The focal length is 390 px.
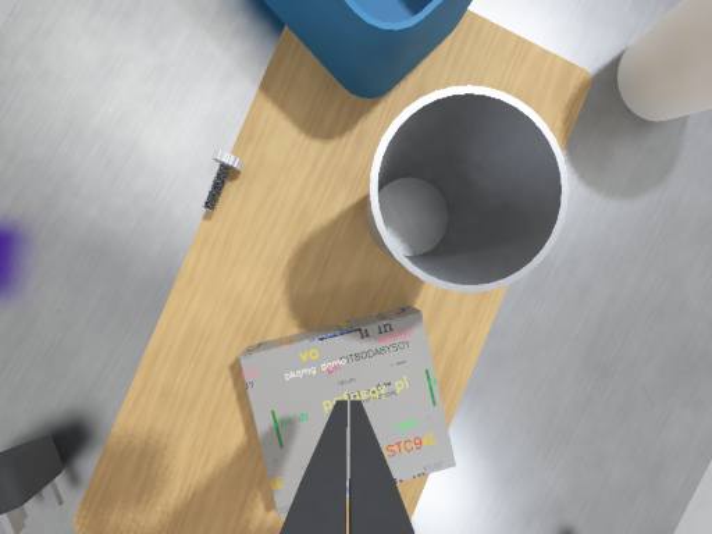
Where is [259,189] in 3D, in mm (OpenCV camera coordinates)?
(-64, -51, 260)

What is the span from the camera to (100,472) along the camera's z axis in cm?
25.4

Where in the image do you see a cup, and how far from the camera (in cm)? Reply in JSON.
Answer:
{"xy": [467, 189], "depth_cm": 23.6}

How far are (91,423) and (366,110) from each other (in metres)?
0.274

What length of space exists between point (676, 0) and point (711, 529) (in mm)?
1839

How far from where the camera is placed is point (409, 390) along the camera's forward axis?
0.242 m

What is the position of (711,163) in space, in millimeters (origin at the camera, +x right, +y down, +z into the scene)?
(267, -78, 294)

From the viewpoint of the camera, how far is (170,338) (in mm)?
256

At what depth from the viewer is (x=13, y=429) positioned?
0.814 ft

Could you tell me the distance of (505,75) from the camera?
27.5 centimetres

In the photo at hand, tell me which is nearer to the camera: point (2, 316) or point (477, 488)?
point (2, 316)

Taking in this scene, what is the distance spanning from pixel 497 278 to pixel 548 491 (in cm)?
21.6

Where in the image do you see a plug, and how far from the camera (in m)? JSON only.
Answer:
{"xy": [27, 480], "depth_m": 0.220}

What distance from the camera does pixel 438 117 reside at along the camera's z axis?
0.179 meters

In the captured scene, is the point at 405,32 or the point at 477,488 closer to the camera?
the point at 405,32

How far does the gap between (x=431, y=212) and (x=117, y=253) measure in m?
0.209

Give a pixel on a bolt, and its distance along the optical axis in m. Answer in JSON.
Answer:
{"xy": [221, 175], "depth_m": 0.245}

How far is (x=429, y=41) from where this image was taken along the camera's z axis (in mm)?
235

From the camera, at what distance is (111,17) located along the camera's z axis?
0.248 meters

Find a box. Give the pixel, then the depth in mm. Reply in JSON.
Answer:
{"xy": [348, 369], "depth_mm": 238}

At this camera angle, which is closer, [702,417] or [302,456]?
[302,456]
